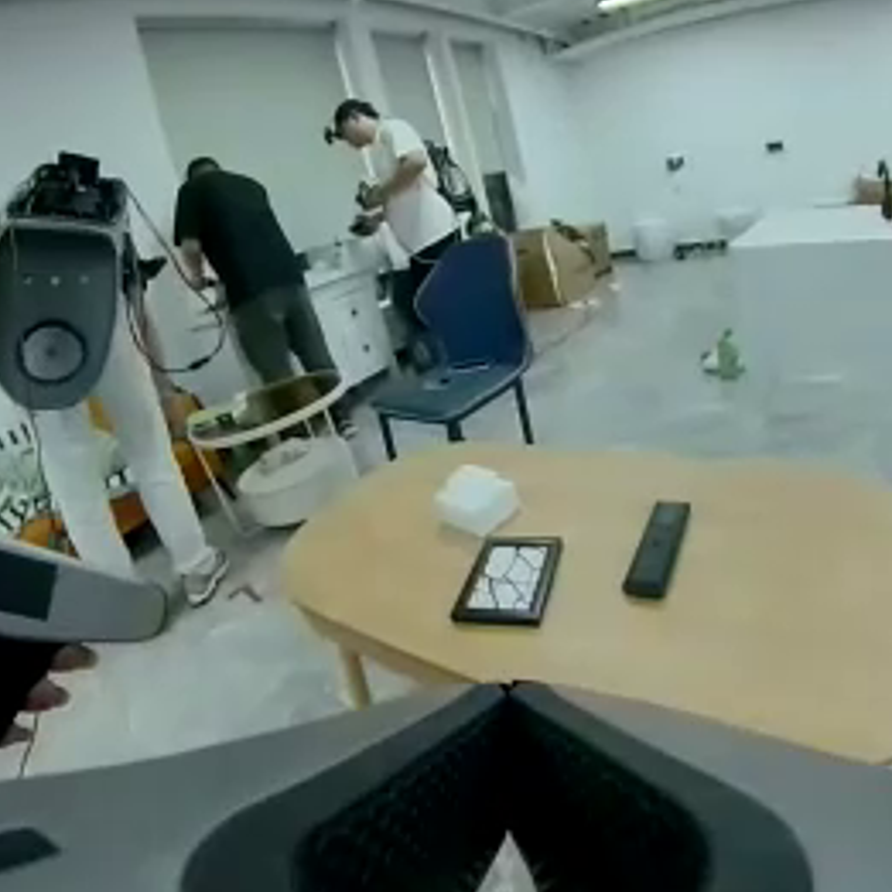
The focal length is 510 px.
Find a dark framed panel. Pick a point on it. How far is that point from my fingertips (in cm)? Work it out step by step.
Where the fingertips would meet: at (482, 668), depth ≈ 10.7 cm
Dark framed panel: at (514, 582), depth ≈ 62.6 cm
Forward = object depth - fingertip depth = 62.6 - 10.7 = 51.9 cm
Right of the fingertips ≈ 0.8 cm
Down from the fingertips ≈ 14.2 cm
Distance = √(forward² + right² + down²) = √(51.9² + 0.8² + 14.2²) = 53.8 cm
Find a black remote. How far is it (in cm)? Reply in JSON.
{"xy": [657, 555], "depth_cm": 59.8}
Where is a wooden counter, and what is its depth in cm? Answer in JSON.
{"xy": [818, 606], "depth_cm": 48.4}
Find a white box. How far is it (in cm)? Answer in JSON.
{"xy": [476, 497], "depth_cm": 74.6}
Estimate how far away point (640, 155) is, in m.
5.03
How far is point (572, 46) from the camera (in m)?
4.61
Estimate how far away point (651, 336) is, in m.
3.02
